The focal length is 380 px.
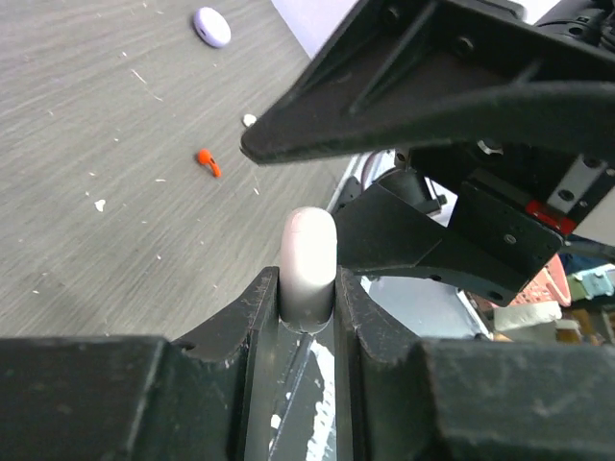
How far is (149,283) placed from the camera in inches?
12.20

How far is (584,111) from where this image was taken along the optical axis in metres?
0.099

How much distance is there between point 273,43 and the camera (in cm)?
60.3

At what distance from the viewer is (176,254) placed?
339mm

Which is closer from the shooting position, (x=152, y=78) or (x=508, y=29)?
(x=508, y=29)

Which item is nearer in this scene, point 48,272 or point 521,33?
point 521,33

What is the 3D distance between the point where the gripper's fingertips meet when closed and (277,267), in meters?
0.013

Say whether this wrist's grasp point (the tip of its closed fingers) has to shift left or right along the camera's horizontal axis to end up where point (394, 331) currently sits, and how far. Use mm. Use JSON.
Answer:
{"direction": "right", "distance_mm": 21}

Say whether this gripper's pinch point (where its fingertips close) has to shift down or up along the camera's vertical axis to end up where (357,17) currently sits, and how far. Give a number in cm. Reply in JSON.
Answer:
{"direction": "up", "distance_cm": 9.1}

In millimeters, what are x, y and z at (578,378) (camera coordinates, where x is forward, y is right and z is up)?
(32, 23, -13)

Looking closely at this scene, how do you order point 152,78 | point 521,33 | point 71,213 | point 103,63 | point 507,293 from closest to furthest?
point 521,33, point 507,293, point 71,213, point 103,63, point 152,78

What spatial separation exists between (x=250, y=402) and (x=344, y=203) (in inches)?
20.05

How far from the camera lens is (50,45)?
0.314 meters

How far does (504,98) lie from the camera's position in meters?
0.104

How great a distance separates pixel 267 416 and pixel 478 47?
0.439ft

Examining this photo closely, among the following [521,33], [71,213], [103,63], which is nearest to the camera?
[521,33]

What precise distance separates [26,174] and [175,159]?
0.430 feet

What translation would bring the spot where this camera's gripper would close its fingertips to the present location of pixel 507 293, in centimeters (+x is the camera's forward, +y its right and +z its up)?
(3.9, 10.3, -1.4)

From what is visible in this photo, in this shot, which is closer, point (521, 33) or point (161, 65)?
point (521, 33)

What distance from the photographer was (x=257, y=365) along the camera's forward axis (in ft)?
0.279

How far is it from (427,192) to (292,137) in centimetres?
37.5

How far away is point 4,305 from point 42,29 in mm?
235

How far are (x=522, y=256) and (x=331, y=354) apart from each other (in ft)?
1.009

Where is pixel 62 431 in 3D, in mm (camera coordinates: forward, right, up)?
(29, -19, -16)

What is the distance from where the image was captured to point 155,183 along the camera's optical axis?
0.347 meters

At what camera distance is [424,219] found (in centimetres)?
21.0

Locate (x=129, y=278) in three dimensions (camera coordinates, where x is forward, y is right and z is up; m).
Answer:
(0.299, -0.143, -0.037)
